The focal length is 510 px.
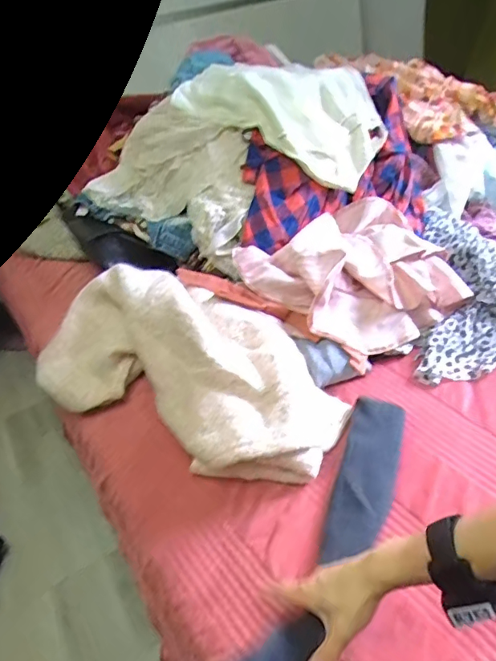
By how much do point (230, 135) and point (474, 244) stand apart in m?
0.517

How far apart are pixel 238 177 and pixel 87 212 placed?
0.342 metres

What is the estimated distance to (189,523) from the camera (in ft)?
2.296

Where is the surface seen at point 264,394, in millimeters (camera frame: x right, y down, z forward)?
(24, 91, 725)

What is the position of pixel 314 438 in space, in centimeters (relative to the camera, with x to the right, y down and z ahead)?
(9.2, 15.1, 70.8)

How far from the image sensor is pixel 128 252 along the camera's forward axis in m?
1.020

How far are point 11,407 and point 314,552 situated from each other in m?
1.143

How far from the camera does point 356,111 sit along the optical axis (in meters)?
1.043

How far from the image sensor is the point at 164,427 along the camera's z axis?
786 millimetres

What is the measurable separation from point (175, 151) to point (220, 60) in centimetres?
27.8

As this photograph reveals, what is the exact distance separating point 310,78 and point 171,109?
0.307m

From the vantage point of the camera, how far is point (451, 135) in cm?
110.2

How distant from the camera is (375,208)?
3.301ft

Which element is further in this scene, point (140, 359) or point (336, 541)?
point (140, 359)

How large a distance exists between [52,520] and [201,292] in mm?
674

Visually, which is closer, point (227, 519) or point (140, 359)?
point (227, 519)

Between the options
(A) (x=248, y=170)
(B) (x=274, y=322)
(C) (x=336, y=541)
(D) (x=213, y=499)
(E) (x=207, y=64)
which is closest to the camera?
(C) (x=336, y=541)

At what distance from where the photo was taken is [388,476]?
26.89 inches

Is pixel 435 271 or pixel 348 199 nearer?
pixel 435 271

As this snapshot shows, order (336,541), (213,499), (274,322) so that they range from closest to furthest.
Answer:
(336,541) → (213,499) → (274,322)

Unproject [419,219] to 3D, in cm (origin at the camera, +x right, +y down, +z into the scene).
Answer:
(34.5, -22.4, 102.2)

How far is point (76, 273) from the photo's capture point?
1140mm

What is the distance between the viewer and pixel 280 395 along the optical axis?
71.8cm
